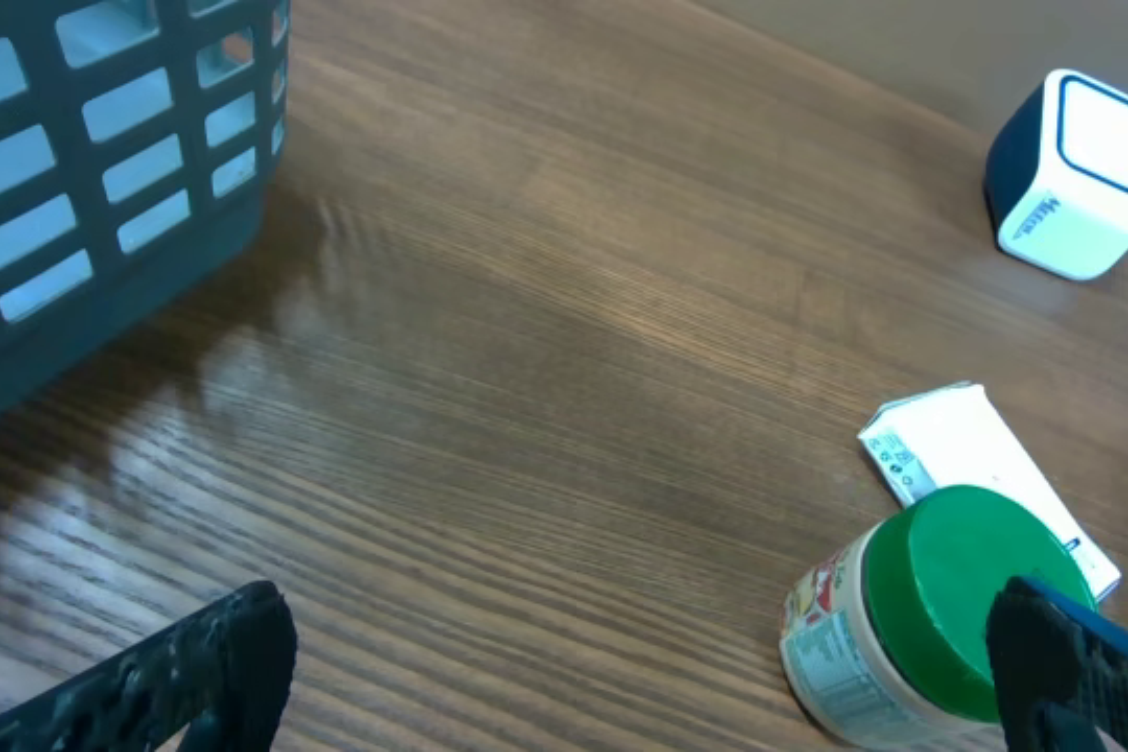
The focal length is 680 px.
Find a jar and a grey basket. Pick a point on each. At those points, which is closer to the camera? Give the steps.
Jar: pixel (886, 667), depth ≈ 19.8 cm
Grey basket: pixel (130, 86), depth ≈ 17.8 cm
Comparison: 17.8 < 19.8
Closer to the camera: grey basket
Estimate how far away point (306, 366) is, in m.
0.263
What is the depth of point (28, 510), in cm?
20.6
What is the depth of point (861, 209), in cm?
45.5
